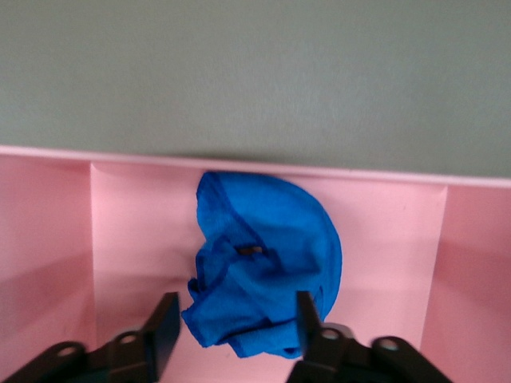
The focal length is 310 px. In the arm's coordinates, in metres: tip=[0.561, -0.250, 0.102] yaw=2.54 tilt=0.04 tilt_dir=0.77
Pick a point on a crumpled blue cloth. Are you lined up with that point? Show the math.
Crumpled blue cloth: at (267, 258)
Where the gripper would land: (243, 252)
Error right in the image: about 0.019 m
Error up in the image: about -0.005 m
Image right, in the arm's axes = (cos(yaw), sin(yaw)) = (cos(2.54), sin(2.54)) = (-0.824, 0.566)
Image up, in the arm's axes = (-sin(yaw), cos(yaw)) = (-0.566, -0.824)
Move = error right * image right + error up * image up = 0.019 * (-0.824, 0.566) + (-0.005) * (-0.566, -0.824) = (-0.013, 0.015) m
New position = tip + move = (0.561, -0.250) + (-0.013, 0.015) = (0.548, -0.235) m
Distance to move = sqrt((-0.013)^2 + 0.015^2) = 0.01985 m
Lined up (within 0.02 m)? 0.01985 < 0.02, so yes
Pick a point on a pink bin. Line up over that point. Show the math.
Pink bin: at (399, 240)
Where the gripper would land: (243, 252)
Error right in the image: about 0.135 m
Error up in the image: about -0.001 m
Image right, in the arm's axes = (cos(yaw), sin(yaw)) = (cos(2.54), sin(2.54)) = (-0.824, 0.566)
Image up, in the arm's axes = (-sin(yaw), cos(yaw)) = (-0.566, -0.824)
Move = error right * image right + error up * image up = 0.135 * (-0.824, 0.566) + (-0.001) * (-0.566, -0.824) = (-0.111, 0.077) m
New position = tip + move = (0.561, -0.250) + (-0.111, 0.077) = (0.450, -0.173) m
Distance to move = sqrt((-0.111)^2 + 0.077^2) = 0.135 m
Already lined up (within 0.02 m)? 0.135 >= 0.02, so no
